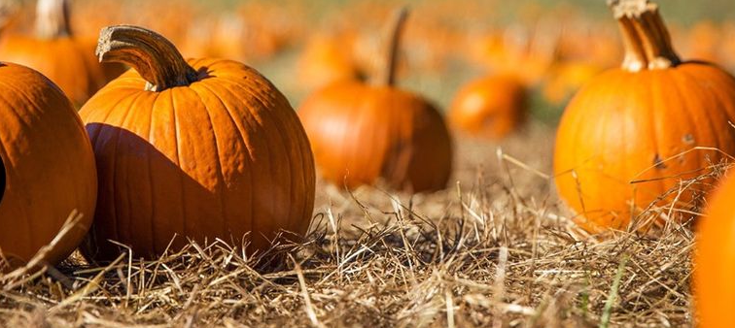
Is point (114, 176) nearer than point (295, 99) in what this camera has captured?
Yes

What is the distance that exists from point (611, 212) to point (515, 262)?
52 cm

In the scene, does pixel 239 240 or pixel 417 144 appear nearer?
pixel 239 240

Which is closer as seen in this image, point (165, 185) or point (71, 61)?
point (165, 185)

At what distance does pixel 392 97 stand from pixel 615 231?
2197mm

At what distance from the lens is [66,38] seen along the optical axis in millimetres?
5046

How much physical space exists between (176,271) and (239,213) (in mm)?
255

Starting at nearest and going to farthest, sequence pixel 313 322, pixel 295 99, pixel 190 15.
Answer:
pixel 313 322, pixel 295 99, pixel 190 15

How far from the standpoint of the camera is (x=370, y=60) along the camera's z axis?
10206mm

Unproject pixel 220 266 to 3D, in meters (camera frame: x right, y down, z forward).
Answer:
(-0.44, 0.30, 3.09)

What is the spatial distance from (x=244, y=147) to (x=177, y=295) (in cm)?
51

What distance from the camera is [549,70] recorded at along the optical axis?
30.2 ft

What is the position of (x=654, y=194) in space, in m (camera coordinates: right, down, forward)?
(1.03, 0.11, 3.75)

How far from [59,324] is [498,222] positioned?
1.64 m

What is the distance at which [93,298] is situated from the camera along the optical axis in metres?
2.85

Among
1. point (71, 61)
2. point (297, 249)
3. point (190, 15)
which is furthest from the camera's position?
point (190, 15)

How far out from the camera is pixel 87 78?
4.84 metres

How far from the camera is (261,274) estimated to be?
319 centimetres

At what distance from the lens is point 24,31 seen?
10.3 m

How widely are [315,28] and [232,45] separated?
15.0 feet

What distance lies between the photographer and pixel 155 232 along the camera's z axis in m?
3.16

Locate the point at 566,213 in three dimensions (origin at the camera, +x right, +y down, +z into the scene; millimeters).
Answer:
(775, 195, 4078)

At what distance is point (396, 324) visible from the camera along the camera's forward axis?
2.77 meters
